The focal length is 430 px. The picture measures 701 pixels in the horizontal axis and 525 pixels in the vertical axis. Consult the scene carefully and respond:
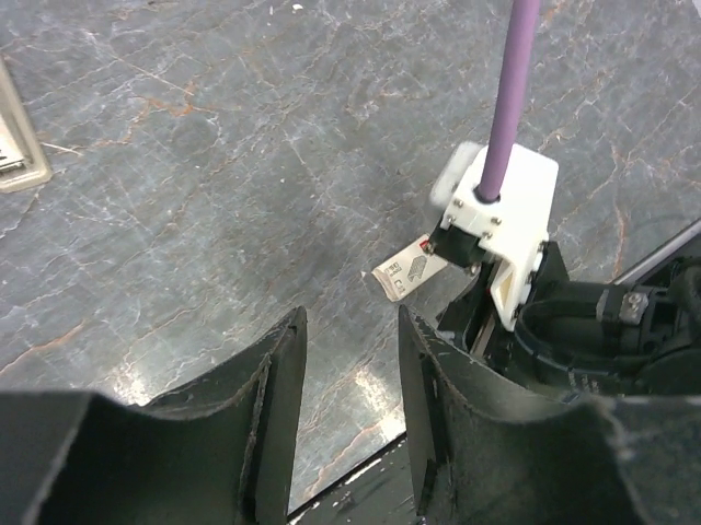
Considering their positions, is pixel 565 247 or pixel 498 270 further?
pixel 565 247

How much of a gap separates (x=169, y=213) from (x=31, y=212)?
84 mm

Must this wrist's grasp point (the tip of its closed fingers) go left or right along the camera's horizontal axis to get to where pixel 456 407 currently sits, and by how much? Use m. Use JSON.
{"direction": "right", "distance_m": 0.018}

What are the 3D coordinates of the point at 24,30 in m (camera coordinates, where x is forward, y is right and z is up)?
(0.295, -0.230, 0.162)

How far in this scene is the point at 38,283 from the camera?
27.5cm

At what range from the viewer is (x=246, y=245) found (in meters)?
0.319

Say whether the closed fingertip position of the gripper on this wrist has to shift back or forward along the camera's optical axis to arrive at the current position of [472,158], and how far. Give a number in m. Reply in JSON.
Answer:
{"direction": "forward", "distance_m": 0.031}

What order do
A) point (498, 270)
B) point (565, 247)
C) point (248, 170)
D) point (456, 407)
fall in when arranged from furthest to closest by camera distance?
point (565, 247) > point (248, 170) > point (498, 270) > point (456, 407)

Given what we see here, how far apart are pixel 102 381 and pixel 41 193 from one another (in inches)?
5.18

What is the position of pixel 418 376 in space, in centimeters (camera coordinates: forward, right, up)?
(9.6, 1.4, -2.5)

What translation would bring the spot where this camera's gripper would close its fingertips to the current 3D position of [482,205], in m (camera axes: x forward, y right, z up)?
(0.019, 0.051, 0.043)

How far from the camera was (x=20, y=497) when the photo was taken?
29 mm

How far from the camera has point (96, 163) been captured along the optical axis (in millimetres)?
296

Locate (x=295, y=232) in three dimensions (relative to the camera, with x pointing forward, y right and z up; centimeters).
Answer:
(33.2, -4.8, 2.4)

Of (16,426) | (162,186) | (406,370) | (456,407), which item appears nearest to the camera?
(16,426)

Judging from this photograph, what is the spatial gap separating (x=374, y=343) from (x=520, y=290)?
159 millimetres

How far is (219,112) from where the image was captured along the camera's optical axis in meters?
0.328

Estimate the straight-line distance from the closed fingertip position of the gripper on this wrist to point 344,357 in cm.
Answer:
18.7

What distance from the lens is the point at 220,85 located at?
0.331 m

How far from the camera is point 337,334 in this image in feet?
1.082

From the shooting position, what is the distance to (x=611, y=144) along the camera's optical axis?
0.452 metres

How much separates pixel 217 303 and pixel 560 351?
223 mm

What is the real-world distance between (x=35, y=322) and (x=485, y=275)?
0.907 ft

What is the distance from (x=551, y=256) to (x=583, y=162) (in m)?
0.272

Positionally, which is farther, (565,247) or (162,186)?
(565,247)

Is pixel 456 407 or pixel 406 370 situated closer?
pixel 456 407

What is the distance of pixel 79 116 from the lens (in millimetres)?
297
